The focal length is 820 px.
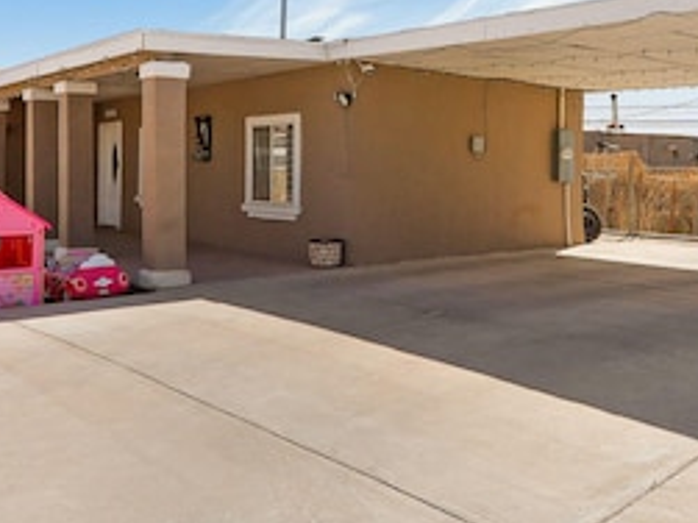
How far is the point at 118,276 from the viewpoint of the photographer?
8986 millimetres

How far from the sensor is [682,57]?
30.3 feet

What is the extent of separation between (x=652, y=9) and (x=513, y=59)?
3.47 metres

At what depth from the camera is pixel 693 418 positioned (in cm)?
462

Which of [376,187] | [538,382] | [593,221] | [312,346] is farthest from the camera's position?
[593,221]

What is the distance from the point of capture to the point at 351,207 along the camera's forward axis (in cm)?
1043

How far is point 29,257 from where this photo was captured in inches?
334

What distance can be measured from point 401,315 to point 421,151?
159 inches

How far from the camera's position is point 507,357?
237 inches

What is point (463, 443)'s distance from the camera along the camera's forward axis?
170 inches

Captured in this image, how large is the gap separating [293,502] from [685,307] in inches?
211

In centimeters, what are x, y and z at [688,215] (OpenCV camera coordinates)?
(799, -110, 1875)

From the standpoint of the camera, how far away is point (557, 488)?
147 inches

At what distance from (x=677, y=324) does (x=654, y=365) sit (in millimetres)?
1479

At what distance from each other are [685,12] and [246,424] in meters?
4.63

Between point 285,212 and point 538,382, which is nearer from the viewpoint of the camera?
point 538,382

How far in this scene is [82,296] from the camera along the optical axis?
8.85 m

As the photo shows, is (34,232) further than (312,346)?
Yes

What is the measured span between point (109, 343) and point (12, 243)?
7.69 ft

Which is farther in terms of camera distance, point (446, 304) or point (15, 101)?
point (15, 101)

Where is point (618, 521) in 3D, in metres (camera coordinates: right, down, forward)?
(1.09, 1.02, 3.40)

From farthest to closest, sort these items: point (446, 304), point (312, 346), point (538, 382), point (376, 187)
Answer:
point (376, 187) > point (446, 304) > point (312, 346) > point (538, 382)

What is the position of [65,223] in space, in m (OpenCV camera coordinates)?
(-3.94, -0.59, 11.79)
